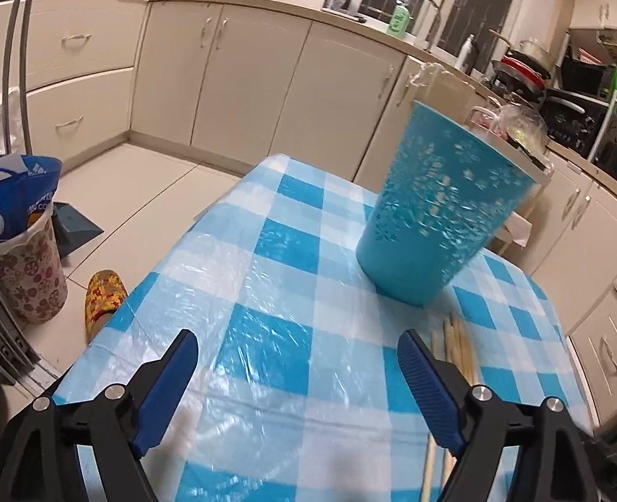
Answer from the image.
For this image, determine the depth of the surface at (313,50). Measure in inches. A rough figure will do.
The depth is 35 in.
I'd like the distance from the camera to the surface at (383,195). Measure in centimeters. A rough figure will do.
It's roughly 25 cm from the lens.
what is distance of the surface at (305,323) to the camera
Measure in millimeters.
198 mm.
